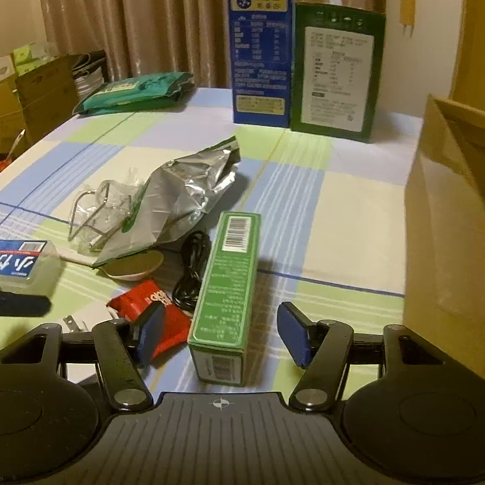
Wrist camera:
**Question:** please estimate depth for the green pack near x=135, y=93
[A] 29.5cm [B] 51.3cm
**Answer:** B

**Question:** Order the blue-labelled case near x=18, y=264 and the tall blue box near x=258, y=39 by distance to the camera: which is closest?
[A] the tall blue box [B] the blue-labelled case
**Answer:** B

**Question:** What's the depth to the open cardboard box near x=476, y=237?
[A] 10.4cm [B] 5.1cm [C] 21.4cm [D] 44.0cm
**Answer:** A

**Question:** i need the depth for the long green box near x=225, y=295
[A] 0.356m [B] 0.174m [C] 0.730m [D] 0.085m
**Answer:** B

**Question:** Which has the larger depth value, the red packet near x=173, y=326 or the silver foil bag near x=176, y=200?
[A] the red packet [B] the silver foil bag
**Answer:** B

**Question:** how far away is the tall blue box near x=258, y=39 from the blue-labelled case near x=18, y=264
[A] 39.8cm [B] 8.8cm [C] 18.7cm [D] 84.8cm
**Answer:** A

